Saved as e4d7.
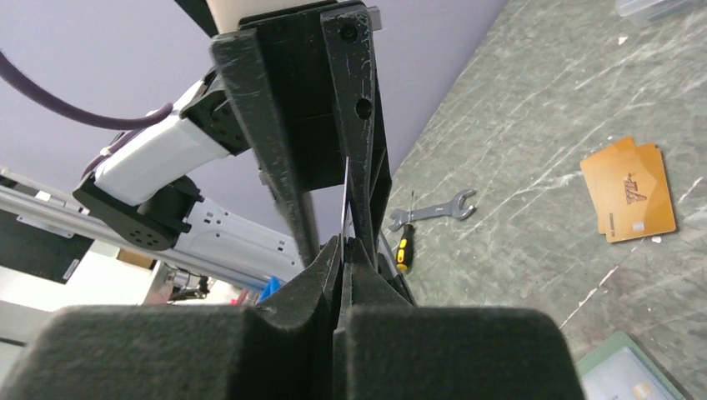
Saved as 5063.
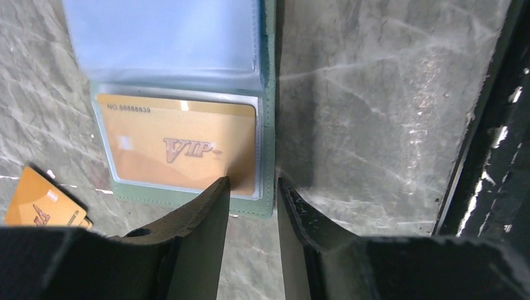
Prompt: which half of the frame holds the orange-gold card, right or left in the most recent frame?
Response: left

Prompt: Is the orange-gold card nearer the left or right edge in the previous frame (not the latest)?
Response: right

